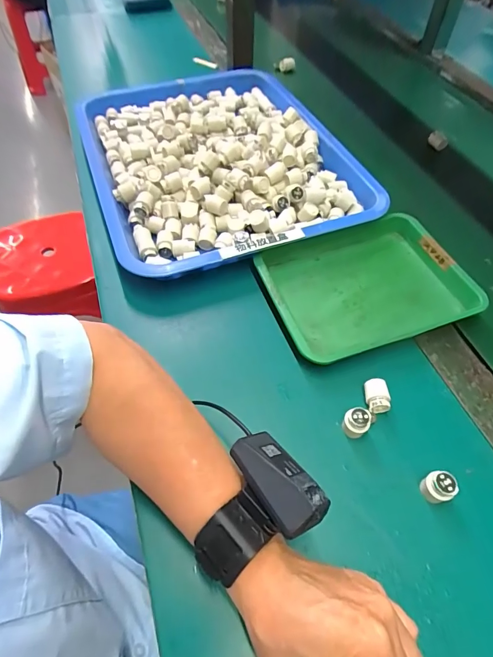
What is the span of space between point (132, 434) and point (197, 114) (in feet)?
1.827

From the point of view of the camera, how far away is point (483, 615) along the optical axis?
0.269m

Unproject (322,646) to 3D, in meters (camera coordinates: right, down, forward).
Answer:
(0.039, 0.165, 0.195)

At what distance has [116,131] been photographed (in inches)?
22.67

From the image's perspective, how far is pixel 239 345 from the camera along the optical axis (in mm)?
392

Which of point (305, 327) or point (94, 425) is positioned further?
point (305, 327)

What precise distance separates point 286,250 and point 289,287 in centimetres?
5.5

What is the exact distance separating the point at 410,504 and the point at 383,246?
0.989 feet

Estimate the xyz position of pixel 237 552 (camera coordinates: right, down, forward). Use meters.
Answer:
(-0.006, 0.137, 0.232)

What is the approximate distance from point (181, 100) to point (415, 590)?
69.3 centimetres

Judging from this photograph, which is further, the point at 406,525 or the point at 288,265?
the point at 288,265

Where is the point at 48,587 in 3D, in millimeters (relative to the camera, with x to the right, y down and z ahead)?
(-124, 162, 236)

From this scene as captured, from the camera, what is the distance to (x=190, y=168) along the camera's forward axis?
51.2 cm

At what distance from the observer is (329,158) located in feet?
1.854

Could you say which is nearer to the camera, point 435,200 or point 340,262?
point 340,262

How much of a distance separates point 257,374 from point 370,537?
166 mm

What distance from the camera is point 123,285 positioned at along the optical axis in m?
0.438

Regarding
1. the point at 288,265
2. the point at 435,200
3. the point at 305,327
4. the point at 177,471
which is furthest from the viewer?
the point at 435,200

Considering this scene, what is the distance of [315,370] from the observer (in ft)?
1.232

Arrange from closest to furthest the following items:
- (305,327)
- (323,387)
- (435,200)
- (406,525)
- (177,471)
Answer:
(177,471) < (406,525) < (323,387) < (305,327) < (435,200)

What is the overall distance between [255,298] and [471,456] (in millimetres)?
255

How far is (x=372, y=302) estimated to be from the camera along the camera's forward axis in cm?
42.0

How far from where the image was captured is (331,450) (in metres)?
0.329
